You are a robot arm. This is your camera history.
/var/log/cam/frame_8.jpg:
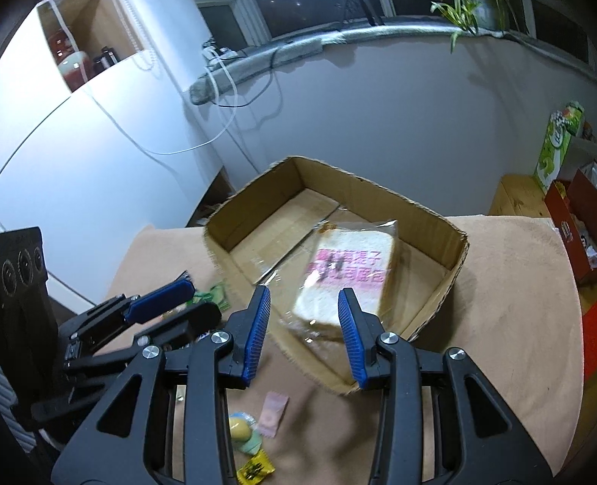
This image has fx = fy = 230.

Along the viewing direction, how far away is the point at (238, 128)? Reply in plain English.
Roughly 65.3 cm.
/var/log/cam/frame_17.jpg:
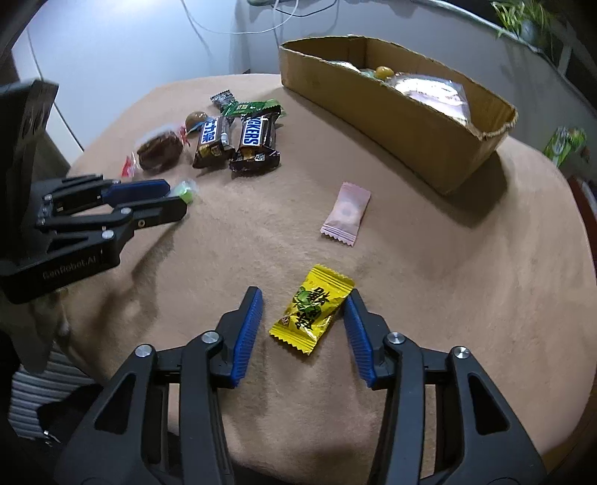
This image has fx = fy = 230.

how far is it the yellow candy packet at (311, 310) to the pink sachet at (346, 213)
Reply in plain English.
roughly 7.0 cm
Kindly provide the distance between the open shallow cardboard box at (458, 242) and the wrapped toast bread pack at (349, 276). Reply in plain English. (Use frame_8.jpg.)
Close to 10.5 cm.
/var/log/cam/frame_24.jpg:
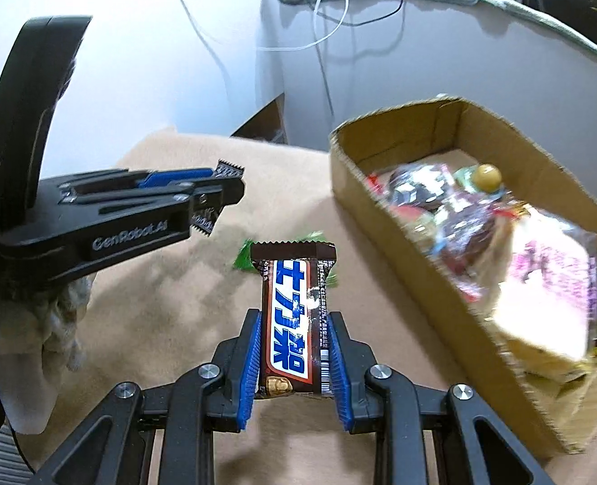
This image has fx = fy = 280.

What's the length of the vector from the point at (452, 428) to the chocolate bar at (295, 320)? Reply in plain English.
I get 7.2 cm.
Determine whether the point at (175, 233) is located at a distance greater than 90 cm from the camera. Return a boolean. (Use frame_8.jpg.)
False
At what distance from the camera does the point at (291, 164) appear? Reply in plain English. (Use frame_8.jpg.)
Around 32.1 cm.
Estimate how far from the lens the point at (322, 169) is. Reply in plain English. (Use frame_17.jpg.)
Somewhere near 17.7 cm.
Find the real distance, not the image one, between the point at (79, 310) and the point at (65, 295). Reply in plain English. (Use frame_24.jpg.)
Estimated: 1.6 cm.
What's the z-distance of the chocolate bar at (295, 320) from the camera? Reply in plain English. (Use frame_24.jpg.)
Its depth is about 10.8 cm.
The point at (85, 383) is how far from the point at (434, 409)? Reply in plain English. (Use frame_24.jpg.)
The distance is about 24.1 cm.
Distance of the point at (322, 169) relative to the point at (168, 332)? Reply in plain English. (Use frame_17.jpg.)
Roughly 16.1 cm.
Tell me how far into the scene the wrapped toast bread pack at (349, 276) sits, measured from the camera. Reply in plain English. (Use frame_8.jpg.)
Depth: 20.4 cm.
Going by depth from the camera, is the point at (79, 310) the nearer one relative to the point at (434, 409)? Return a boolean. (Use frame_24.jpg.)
False
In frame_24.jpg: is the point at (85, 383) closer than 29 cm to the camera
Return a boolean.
True
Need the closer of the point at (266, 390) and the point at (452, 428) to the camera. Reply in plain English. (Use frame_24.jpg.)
The point at (452, 428) sits closer.
